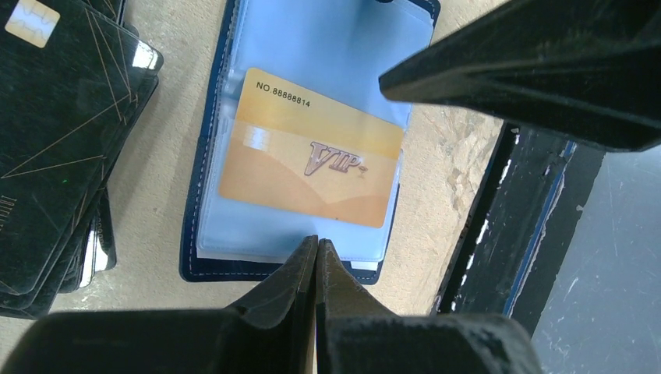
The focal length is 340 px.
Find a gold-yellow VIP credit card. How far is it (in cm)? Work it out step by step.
Position in the image: (312, 152)
Endpoints: (300, 212), (326, 97)
Apparent span = √((326 - 300)² + (212 - 97)²) = 118 px
Actual span ≈ 5.3 cm
Distance from the camera = focal length · actual span / apparent span = 340 · 5.3 / 118 = 15.3 cm
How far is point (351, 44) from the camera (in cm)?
15.3
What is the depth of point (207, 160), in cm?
13.2
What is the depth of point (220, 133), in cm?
13.0
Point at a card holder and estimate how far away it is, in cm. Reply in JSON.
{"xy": [326, 52], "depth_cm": 14.8}
